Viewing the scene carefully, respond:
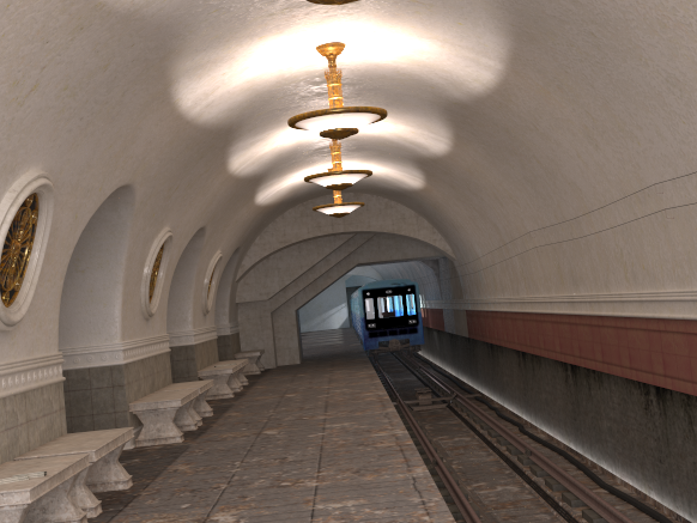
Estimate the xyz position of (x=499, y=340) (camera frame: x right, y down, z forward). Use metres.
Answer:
(2.95, 1.54, 20.67)

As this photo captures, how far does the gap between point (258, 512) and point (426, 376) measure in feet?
79.1

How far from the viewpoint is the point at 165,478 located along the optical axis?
9.73 meters

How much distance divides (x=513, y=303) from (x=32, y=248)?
11432mm

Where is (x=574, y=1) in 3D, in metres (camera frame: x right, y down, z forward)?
(1.65, -1.90, 7.69)

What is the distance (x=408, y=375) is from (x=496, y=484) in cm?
2117

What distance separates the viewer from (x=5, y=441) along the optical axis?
7925 mm

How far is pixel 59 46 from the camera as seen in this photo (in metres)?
6.94

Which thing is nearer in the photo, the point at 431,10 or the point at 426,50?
the point at 431,10

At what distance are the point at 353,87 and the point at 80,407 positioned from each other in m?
4.94

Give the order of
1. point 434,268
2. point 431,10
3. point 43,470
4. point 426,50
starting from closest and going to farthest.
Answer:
point 43,470, point 431,10, point 426,50, point 434,268

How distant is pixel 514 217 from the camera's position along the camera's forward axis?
52.2 ft

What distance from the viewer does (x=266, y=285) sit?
1017 inches

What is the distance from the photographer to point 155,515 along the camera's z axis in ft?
26.0

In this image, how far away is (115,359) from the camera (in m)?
12.3

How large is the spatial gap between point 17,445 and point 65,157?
227cm

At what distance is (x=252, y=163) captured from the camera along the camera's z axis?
1608 cm

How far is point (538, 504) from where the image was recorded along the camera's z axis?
12.4 metres

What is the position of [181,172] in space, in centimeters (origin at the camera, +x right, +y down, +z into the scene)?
(-202, -107, 1288)

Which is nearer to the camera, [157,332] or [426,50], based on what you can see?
[426,50]

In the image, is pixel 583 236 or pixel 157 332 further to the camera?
pixel 157 332

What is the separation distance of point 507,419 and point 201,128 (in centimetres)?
972

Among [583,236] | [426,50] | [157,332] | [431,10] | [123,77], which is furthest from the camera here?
[157,332]
